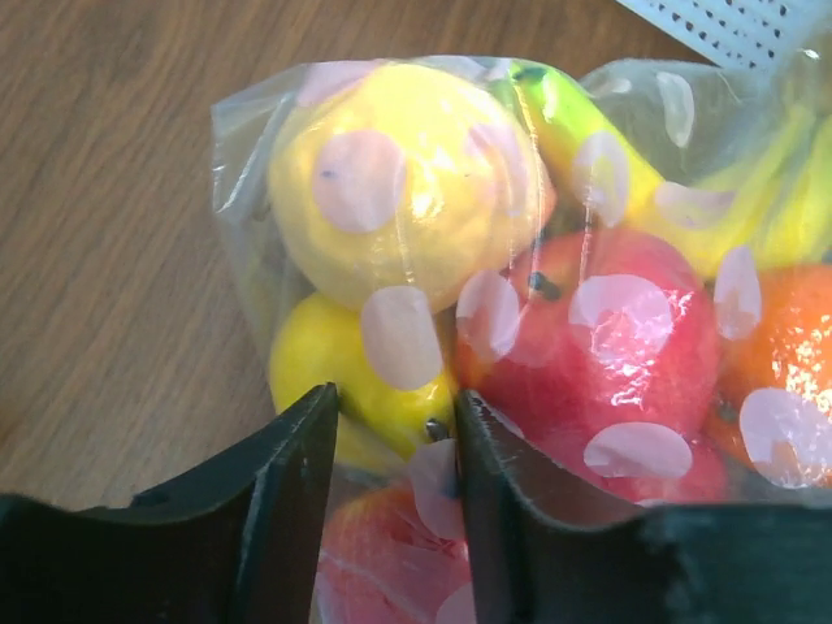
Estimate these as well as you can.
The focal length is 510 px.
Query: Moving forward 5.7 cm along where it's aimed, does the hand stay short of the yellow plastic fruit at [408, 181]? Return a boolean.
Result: False
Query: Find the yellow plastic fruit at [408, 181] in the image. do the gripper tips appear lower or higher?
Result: Lower
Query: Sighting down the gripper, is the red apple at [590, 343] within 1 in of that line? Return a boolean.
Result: False
